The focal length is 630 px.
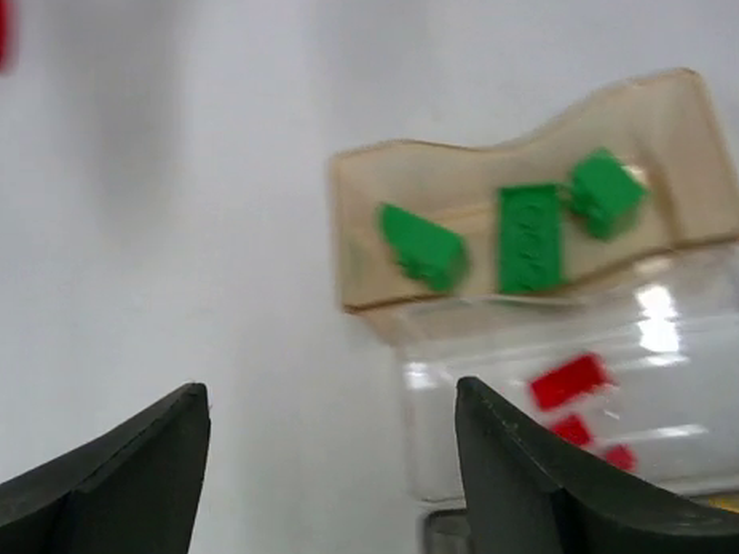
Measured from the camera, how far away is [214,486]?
327 mm

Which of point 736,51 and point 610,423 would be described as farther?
point 736,51

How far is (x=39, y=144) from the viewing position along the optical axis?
1.572 ft

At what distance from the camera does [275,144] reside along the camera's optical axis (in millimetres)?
406

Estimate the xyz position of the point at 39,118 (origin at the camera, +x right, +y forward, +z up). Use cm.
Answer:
(-25.8, 49.1, 12.3)

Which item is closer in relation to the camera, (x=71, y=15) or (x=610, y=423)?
(x=610, y=423)

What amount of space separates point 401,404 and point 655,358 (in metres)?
0.120

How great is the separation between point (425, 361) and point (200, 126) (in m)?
0.233

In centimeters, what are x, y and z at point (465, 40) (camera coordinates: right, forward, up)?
(5.8, 39.2, 14.3)

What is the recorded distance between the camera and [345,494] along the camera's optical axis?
12.00 inches

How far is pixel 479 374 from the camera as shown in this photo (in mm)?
309

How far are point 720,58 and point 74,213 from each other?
0.408 m

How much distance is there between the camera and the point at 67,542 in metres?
0.073

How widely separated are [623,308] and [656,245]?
1.44 inches

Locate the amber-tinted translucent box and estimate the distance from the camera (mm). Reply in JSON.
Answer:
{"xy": [355, 198], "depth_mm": 311}

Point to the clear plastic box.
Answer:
(735, 390)

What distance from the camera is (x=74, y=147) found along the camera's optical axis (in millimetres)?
465

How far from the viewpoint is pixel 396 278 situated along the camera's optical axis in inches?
12.74

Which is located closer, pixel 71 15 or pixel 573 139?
pixel 573 139
